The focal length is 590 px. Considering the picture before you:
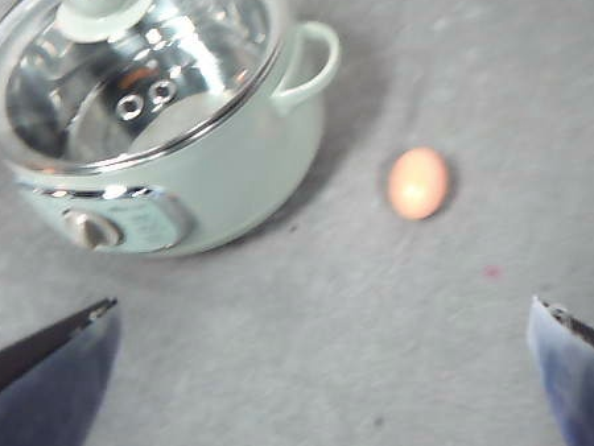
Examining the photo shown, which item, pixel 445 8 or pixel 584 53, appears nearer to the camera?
pixel 584 53

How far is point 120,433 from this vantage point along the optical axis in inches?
16.99

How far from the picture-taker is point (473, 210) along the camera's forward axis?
0.450 m

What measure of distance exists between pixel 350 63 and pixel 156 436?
0.358m

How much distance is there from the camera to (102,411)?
0.444 m

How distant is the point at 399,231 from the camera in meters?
0.457

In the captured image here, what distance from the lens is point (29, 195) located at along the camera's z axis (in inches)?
16.98

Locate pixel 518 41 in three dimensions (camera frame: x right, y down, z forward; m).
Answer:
(0.200, -0.164, 0.522)

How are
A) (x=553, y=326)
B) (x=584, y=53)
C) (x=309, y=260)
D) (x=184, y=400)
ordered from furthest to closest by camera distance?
(x=584, y=53) > (x=309, y=260) > (x=184, y=400) > (x=553, y=326)

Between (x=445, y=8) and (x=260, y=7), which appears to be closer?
(x=260, y=7)

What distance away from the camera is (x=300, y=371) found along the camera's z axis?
421 millimetres

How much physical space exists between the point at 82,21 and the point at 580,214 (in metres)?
0.377

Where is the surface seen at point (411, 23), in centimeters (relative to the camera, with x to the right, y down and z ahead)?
(11.1, -19.5, 56.7)

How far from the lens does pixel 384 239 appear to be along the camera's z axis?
45.7 cm

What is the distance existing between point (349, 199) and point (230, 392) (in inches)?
6.82

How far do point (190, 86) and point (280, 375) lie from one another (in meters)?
0.268

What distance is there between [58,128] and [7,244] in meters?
0.135

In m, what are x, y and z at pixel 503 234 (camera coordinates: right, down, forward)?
(0.153, 0.008, 0.434)

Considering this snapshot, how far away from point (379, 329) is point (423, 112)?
199 millimetres

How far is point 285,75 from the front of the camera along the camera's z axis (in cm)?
40.0

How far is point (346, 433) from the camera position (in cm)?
39.3

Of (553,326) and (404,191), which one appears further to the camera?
(404,191)

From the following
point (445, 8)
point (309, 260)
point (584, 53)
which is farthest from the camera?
point (445, 8)
